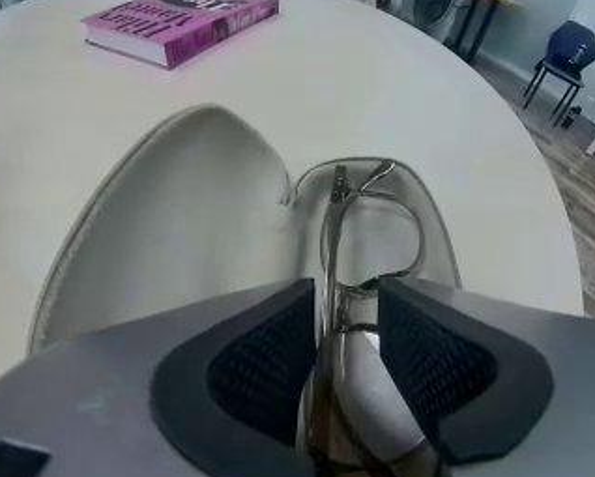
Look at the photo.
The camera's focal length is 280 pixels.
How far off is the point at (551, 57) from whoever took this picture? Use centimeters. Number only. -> 144.8
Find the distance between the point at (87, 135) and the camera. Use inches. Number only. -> 7.5
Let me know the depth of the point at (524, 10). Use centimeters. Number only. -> 161.7
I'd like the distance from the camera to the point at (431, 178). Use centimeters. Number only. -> 20.3
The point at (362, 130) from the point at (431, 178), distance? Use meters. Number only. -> 0.073
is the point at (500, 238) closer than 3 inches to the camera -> No.
